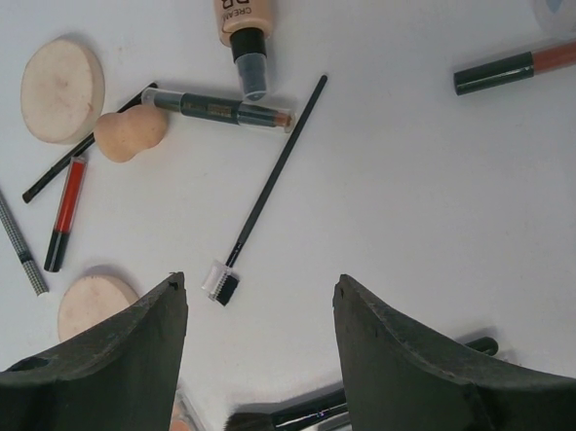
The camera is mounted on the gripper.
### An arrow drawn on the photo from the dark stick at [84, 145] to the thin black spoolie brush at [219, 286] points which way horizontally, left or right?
Right

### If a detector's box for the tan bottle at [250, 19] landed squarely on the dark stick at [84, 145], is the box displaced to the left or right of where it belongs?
Left

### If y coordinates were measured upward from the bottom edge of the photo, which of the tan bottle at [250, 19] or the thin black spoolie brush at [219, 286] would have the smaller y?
The thin black spoolie brush

